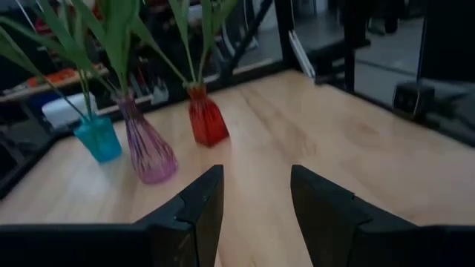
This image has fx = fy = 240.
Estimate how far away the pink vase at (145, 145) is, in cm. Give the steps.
Physical span ≈ 14.4 cm
Endpoints: (121, 96), (163, 180)
Span in pixels = √((163 − 121)² + (180 − 96)²) = 94 px
Distance from the camera = focal length × physical span / span in pixels = 240 × 14.4 / 94 = 36.8 cm
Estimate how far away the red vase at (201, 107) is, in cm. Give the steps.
Physical span ≈ 10.7 cm
Endpoints: (195, 87), (214, 144)
Span in pixels = √((214 − 195)² + (144 − 87)²) = 60 px
Distance from the camera = focal length × physical span / span in pixels = 240 × 10.7 / 60 = 42.8 cm
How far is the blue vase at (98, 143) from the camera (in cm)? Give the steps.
Physical span ≈ 9.0 cm
Endpoints: (89, 120), (105, 161)
Span in pixels = √((105 − 89)² + (161 − 120)²) = 44 px
Distance from the camera = focal length × physical span / span in pixels = 240 × 9.0 / 44 = 49.1 cm
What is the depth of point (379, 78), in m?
2.603
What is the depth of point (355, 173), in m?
0.309
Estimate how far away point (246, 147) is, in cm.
42.3
